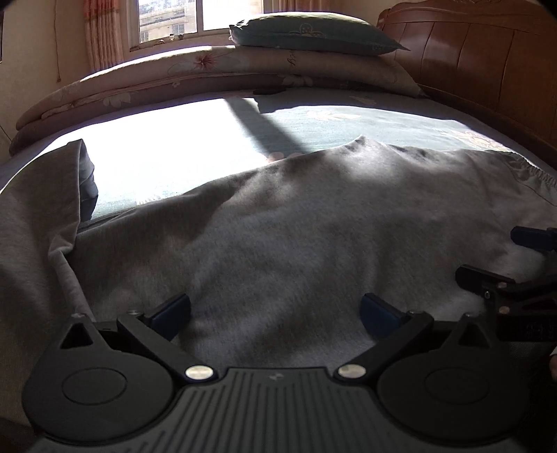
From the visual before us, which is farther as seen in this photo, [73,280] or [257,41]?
[257,41]

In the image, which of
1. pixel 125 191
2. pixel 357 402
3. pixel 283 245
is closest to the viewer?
pixel 357 402

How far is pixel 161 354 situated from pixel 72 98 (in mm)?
1246

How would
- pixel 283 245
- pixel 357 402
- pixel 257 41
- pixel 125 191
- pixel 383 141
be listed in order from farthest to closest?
pixel 257 41
pixel 383 141
pixel 125 191
pixel 283 245
pixel 357 402

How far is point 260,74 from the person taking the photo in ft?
2.784

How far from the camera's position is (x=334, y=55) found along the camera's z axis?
0.826m

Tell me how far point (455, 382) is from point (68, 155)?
0.276m

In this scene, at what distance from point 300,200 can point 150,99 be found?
3.020 feet

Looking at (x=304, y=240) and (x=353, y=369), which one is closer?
(x=353, y=369)

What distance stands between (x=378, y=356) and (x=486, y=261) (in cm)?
17.0

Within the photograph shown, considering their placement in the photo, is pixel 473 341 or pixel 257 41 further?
pixel 257 41

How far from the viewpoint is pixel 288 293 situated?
0.154 meters

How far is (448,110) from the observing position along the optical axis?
74.9 cm

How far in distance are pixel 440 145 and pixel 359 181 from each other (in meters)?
0.273

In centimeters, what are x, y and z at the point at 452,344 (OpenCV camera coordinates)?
(5.4, 3.4, 6.1)

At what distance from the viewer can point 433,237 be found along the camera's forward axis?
0.600ft

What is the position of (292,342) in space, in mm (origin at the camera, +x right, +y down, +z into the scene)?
(9, 57, 131)

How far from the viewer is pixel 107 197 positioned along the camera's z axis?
0.819ft

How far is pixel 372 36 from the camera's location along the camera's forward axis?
2.500 feet

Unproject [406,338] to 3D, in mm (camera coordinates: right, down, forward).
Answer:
(42, 33, 71)

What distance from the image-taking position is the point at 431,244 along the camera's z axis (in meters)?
0.178

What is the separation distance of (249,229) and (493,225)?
0.774 ft

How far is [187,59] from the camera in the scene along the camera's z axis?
30.23 inches
